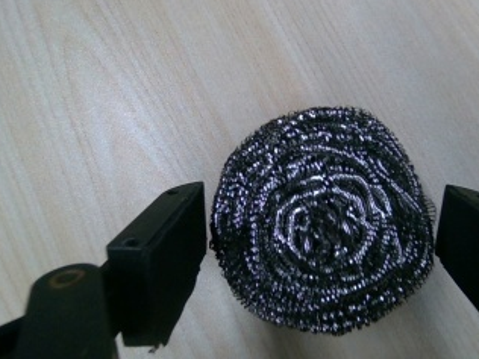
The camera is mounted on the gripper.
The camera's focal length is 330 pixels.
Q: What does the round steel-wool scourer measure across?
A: 2.1 inches
